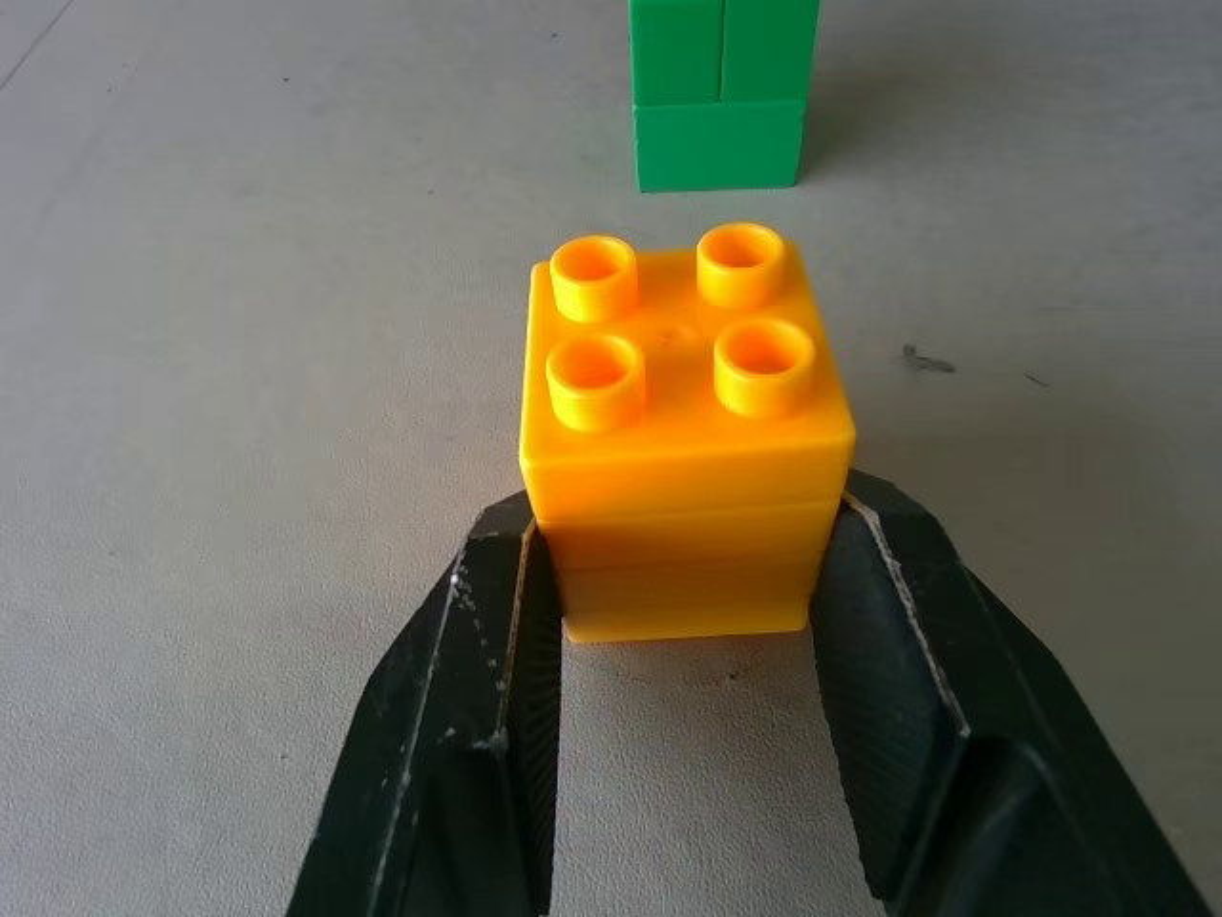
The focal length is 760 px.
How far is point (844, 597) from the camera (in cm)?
7.9
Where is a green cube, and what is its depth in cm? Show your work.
Position in the image: (722, 144)
Edges: (637, 148), (801, 142)
Apparent size = √((801 − 637)² + (148 − 142)²) = 164 px
True size ≈ 3.4 cm
Depth = focal length × true size / apparent size = 760 × 3.4 / 164 = 15.8 cm
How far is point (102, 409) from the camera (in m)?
0.139
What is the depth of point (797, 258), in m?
0.088
